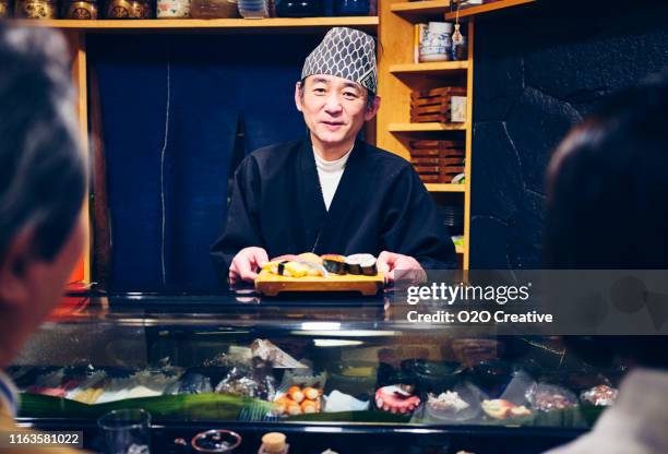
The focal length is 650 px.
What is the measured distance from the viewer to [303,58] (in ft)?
16.3

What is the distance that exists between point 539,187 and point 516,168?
0.72ft

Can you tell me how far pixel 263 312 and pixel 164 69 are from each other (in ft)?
11.9

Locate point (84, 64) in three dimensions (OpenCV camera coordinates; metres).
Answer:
(-1.84, -1.20, 4.79)

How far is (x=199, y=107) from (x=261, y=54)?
0.63m

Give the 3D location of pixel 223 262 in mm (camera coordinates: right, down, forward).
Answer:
(-512, 164, 2994)

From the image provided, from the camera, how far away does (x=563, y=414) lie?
1769 mm

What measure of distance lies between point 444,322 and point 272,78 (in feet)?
11.4

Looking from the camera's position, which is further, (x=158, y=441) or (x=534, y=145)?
(x=534, y=145)

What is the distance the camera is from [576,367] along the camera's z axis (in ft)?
6.49

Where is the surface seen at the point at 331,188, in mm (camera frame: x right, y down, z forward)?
(-14, -195, 3268)

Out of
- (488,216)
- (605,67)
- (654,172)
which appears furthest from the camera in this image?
(488,216)

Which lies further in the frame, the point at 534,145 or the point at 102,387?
the point at 534,145

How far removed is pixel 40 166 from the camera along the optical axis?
552 millimetres

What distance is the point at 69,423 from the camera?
5.86 ft

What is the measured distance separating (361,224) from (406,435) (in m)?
1.57

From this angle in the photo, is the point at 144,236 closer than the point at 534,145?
No

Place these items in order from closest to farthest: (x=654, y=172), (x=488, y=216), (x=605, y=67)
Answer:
(x=654, y=172)
(x=605, y=67)
(x=488, y=216)

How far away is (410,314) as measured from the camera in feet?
6.06

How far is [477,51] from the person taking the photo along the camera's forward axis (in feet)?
14.2

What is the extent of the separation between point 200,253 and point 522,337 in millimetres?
3573

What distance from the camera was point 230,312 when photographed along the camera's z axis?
1.86 m

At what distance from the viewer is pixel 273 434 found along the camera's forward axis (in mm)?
1697
